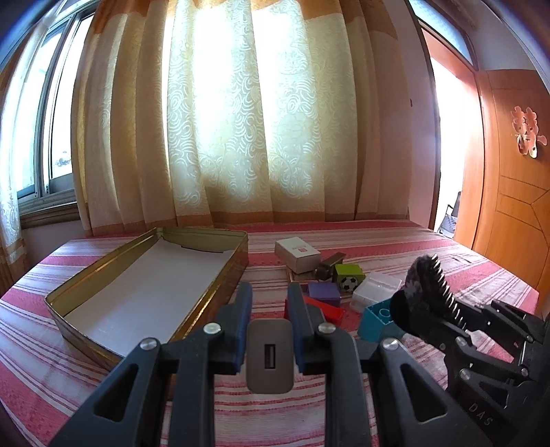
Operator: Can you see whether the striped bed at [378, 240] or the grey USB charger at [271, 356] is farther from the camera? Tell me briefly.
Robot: The striped bed, by depth.
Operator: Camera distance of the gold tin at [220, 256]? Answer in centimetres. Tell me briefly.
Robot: Close to 36.8 centimetres.
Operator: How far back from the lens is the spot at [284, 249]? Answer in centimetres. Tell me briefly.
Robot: About 32.0 centimetres.
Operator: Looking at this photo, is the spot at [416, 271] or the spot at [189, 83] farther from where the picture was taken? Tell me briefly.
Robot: The spot at [189, 83].
